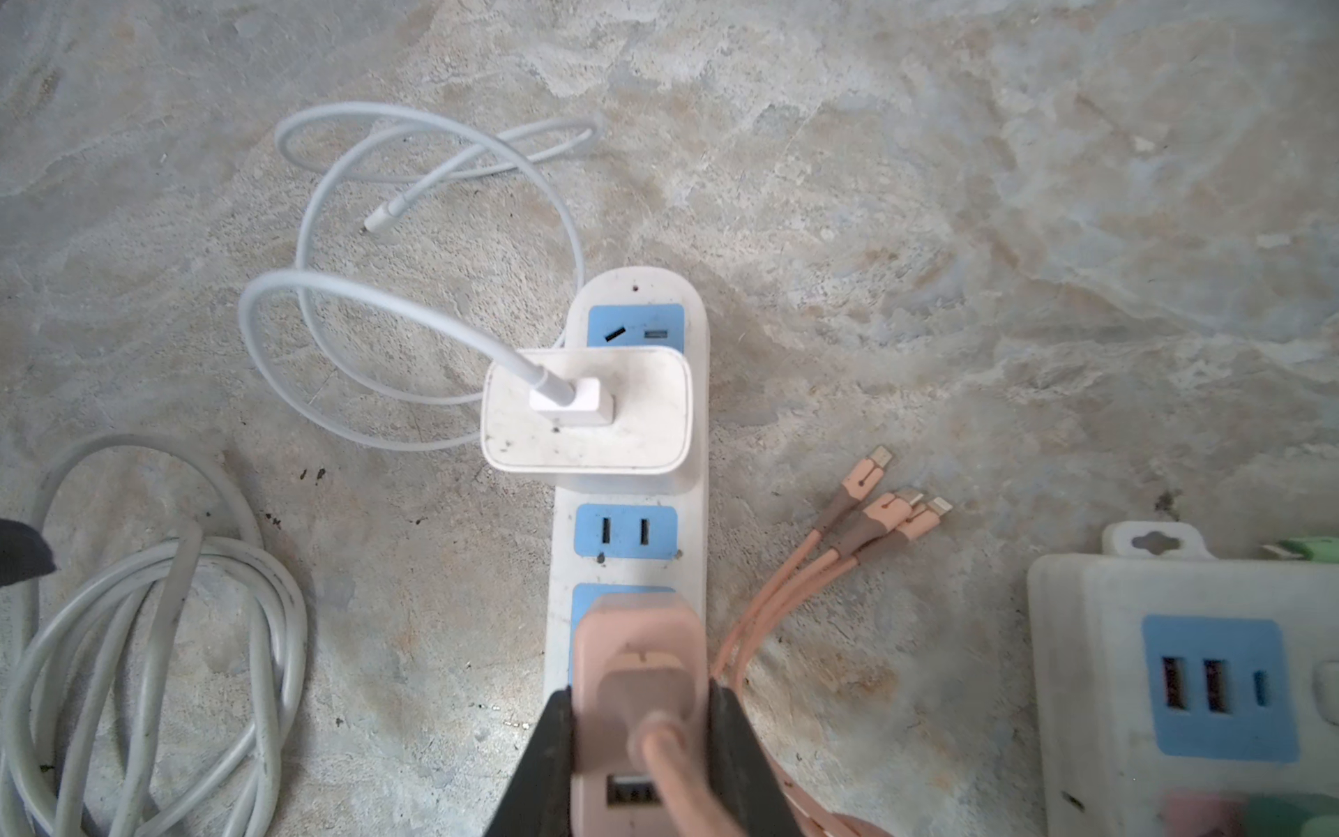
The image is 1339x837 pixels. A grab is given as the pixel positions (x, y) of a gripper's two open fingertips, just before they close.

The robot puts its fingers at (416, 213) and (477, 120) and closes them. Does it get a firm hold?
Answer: Yes

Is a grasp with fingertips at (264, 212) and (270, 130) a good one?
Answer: No

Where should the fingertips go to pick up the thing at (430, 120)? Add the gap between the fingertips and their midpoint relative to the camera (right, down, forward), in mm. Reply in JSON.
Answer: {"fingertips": [[344, 186], [460, 107]], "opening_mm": 57, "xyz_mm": [-101, -119, 196]}

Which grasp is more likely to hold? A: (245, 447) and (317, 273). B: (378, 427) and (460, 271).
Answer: B

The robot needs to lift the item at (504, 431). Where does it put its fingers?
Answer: [[448, 524], [485, 293]]

